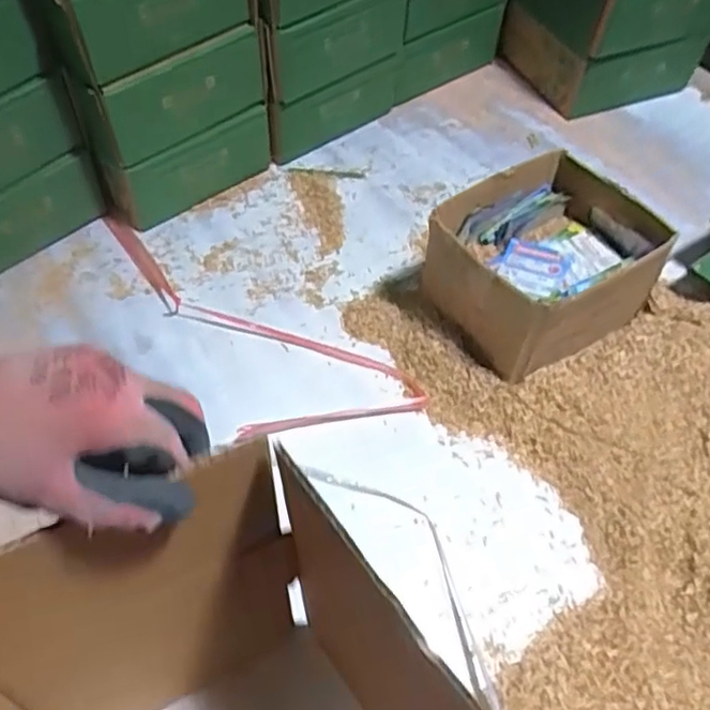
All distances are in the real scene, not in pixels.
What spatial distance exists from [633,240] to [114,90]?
1.705 feet

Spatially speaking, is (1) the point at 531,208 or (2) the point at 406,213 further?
(2) the point at 406,213

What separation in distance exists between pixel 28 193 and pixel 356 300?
1.202 ft

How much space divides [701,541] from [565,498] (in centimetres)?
10.8

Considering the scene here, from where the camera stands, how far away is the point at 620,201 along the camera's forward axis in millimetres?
705

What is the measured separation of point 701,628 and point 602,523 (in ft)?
0.35

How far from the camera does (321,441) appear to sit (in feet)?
2.10

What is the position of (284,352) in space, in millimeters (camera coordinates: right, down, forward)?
(-73, -2, 706)

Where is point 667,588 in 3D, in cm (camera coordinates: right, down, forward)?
(25.4, 19.2, 58.5)

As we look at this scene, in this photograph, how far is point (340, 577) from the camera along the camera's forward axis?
0.50 meters

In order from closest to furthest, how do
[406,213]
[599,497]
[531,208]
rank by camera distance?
[599,497]
[531,208]
[406,213]

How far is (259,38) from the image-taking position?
77.0 centimetres

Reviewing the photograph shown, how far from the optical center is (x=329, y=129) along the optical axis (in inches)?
36.35

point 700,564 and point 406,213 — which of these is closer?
point 700,564

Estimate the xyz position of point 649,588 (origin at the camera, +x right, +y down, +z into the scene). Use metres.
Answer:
(0.236, 0.189, 0.577)

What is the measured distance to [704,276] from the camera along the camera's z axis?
770 mm

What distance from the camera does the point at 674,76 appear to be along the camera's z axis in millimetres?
1028

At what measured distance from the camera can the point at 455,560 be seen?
59.1 cm

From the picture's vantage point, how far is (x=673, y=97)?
3.445 ft

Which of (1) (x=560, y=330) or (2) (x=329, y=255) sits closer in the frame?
(1) (x=560, y=330)

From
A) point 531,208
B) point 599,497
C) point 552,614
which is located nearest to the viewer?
point 552,614

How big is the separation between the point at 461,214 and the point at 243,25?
0.31 meters

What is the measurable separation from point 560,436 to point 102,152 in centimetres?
53.4
